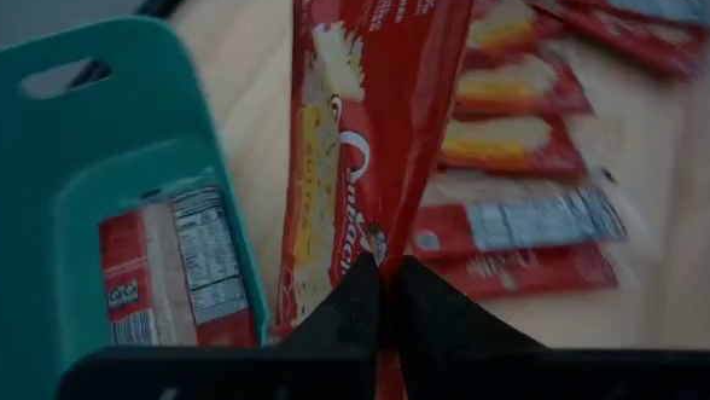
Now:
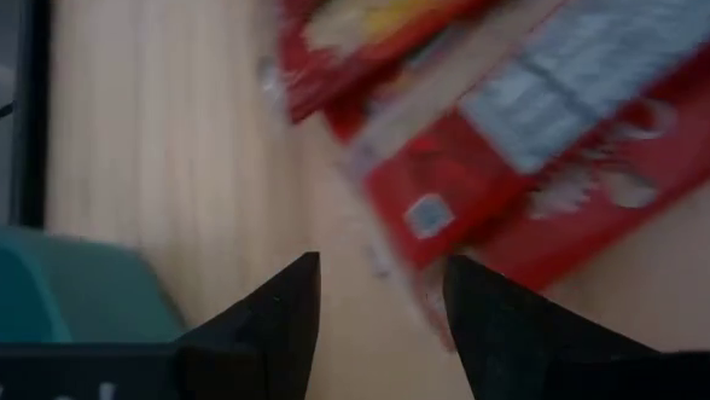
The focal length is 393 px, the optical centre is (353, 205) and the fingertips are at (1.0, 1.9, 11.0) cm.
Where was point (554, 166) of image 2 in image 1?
[488, 254]
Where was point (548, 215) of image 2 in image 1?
[473, 272]
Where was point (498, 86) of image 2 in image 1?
[485, 209]
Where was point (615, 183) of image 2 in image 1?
[504, 275]
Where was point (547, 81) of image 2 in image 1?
[504, 220]
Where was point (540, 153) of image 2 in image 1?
[487, 245]
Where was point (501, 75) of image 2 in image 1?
[489, 205]
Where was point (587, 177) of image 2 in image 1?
[495, 266]
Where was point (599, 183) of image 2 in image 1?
[498, 271]
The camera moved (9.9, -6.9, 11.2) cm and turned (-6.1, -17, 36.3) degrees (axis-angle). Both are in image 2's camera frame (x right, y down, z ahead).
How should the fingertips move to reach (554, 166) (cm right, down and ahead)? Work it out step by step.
Match in image 1: (488, 254)
Lens distortion: small
Corrected for the turn = (488, 254) rotated by (6.1, 17, -36.3) degrees = (620, 74)
Shift in y = 74 - 166 = -92 px
Pixels from centre = 74 - 205 = -131 px
Depth = (focal length · move down - pixels from centre · move ahead) / shift = (393 · (-6.9) - (-131) · 11.2) / (-92) = (-2711.7 - (-1467.2)) / (-92) = -1244.5 / (-92) = 13.5 cm
Right of the camera = (x - centre x) · depth / focal length = (554 - 353) · 13.5 / 393 = 6.9 cm
Down from the camera = (y - centre y) · depth / focal length = (166 - 205) · 13.5 / 393 = -1.3 cm
Offset = (right, down, depth) - fingertips = (6.9, -1.3, 13.5) - (1.0, 1.9, 11.0) = (5.9, -3.2, 2.5) cm
Between the fingers? no
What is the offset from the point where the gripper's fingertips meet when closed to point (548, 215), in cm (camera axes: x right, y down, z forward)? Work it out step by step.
Match in image 1: (473, 272)
Lens distortion: small
Corrected for the turn = (473, 272) rotated by (6.1, 17, -36.3) degrees = (616, 103)
Shift in y = 103 - 215 = -112 px
Pixels from centre = 103 - 205 = -102 px
Depth = (focal length · move down - pixels from centre · move ahead) / shift = (393 · (-6.9) - (-102) · 11.2) / (-112) = (-2711.7 - (-1142.4)) / (-112) = -1569.3 / (-112) = 14.0 cm
Right of the camera = (x - centre x) · depth / focal length = (548 - 353) · 14.0 / 393 = 6.9 cm
Down from the camera = (y - centre y) · depth / focal length = (215 - 205) · 14.0 / 393 = 0.4 cm
Offset = (right, down, depth) - fingertips = (6.9, 0.4, 14.0) - (1.0, 1.9, 11.0) = (5.9, -1.5, 3.0) cm
Between the fingers? no
